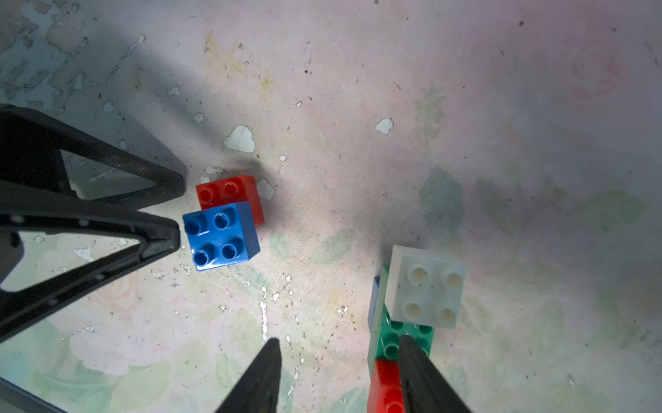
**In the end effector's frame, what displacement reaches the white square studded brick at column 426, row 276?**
right by 4.2 cm, up by 1.5 cm, forward by 2.2 cm

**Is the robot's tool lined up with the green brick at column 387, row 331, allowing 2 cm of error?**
no

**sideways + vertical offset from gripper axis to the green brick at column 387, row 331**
right by 2.9 cm, down by 2.8 cm

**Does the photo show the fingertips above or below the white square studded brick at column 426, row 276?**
below

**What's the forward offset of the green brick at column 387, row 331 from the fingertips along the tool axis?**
2.8 cm

